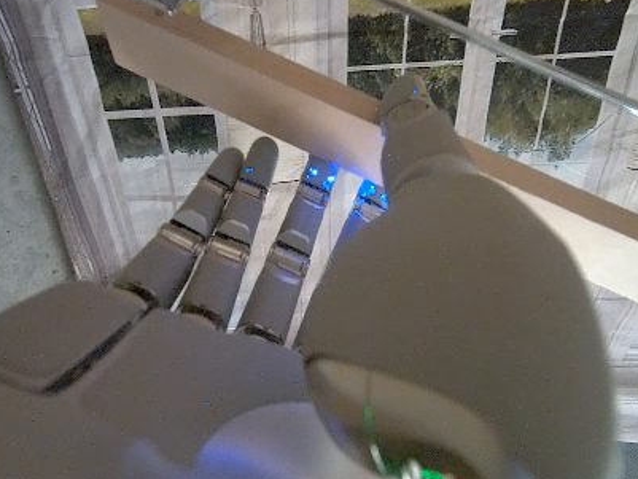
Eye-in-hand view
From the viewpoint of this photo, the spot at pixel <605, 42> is forty-nine centimetres away.
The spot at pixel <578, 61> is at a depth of forty-nine centimetres.
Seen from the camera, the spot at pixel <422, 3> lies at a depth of forty-six centimetres.
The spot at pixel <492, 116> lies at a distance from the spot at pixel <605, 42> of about fifteen centimetres.
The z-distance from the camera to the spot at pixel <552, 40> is forty-eight centimetres.
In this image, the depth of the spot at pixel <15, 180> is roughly fifty-four centimetres.
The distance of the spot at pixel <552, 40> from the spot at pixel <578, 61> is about four centimetres.
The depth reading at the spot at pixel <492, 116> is fifty-two centimetres.
